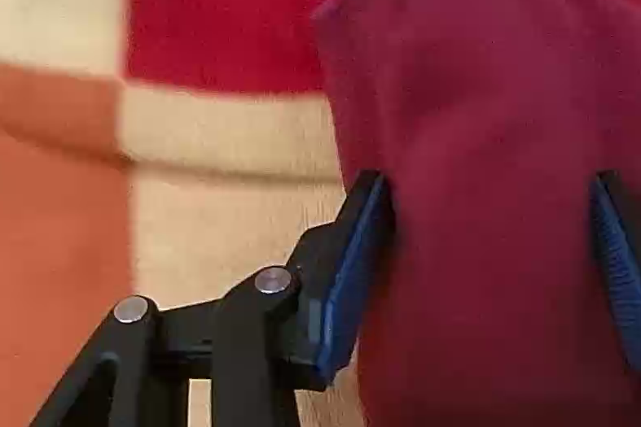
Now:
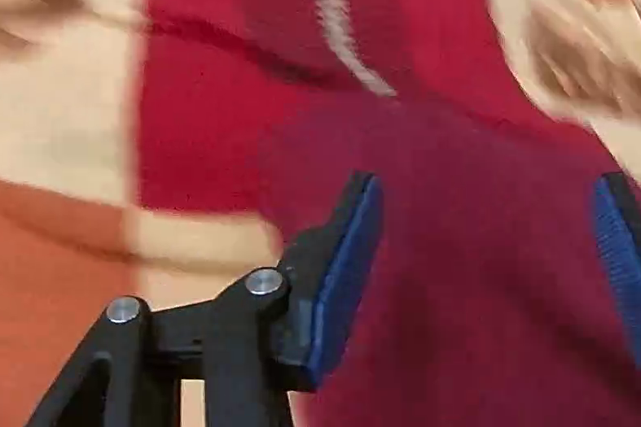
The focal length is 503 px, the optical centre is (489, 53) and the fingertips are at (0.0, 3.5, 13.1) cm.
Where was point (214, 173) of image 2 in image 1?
[249, 35]
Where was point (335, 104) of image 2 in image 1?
out of view
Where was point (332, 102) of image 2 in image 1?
out of view
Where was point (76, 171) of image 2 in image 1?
[58, 36]
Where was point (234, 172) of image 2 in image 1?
[272, 35]
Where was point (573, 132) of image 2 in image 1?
out of view
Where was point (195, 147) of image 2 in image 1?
out of view
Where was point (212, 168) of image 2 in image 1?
[242, 30]
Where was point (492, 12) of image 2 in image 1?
out of view
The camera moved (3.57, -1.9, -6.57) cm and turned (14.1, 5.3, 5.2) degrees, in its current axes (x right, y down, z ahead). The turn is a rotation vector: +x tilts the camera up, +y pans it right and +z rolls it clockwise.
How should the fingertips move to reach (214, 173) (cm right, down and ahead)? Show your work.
Same point in image 1: (249, 35)
Lens distortion: too large to triangulate
Depth by eye ~ 18.7 cm
Right of the camera ~ -11.7 cm
Down from the camera ~ 5.2 cm
From the fingertips = (right, down, depth) - fingertips = (-11.7, 5.2, 18.7) - (0.0, 3.5, 13.1) = (-11.7, 1.7, 5.6) cm
Would closing now pinch that exact spot? no
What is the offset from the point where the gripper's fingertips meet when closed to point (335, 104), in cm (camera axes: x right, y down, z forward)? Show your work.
Same point in image 1: out of view, so can't triangulate
Depth by eye ~ 23.6 cm
Right of the camera ~ -7.5 cm
Down from the camera ~ 2.5 cm
From the fingertips = (right, down, depth) - fingertips = (-7.5, 2.5, 23.6) - (0.0, 3.5, 13.1) = (-7.5, -1.0, 10.5) cm
Would closing now pinch that exact spot? no
